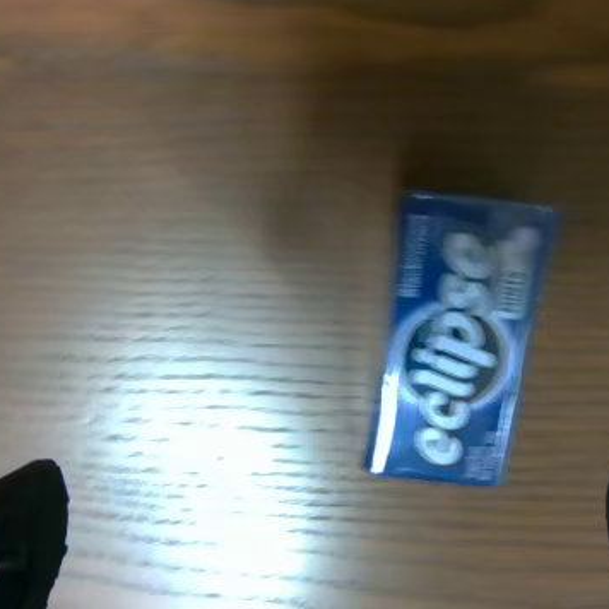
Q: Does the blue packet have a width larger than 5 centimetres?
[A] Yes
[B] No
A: B
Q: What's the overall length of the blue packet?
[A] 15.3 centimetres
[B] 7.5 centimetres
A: B
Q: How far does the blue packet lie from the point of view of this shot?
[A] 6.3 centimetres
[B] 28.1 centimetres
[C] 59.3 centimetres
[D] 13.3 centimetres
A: D
